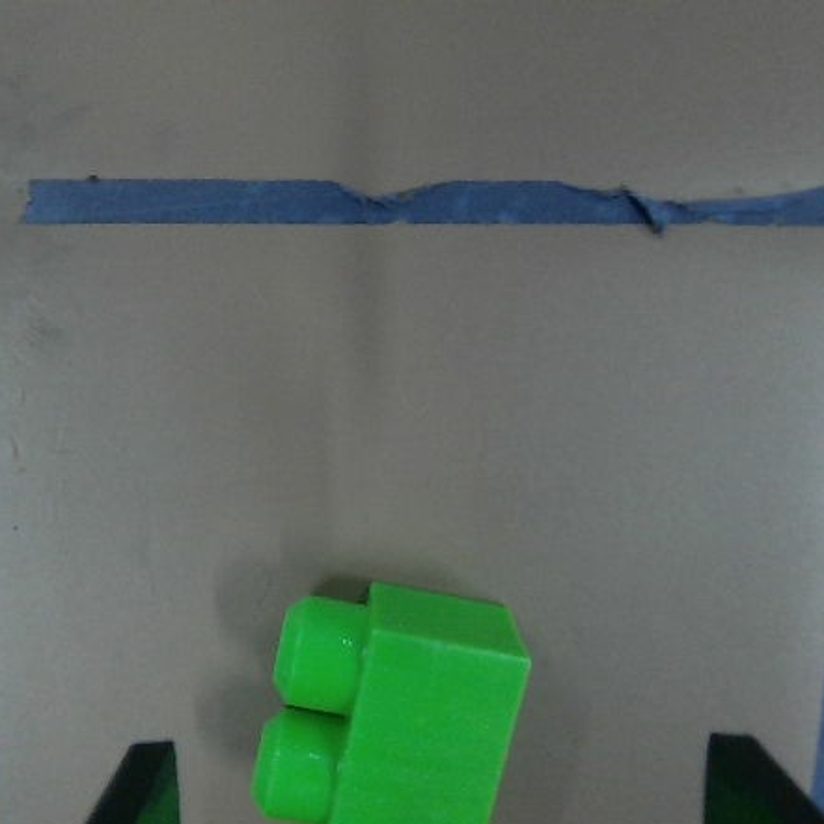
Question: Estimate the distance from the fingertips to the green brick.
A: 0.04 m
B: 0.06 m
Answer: A: 0.04 m

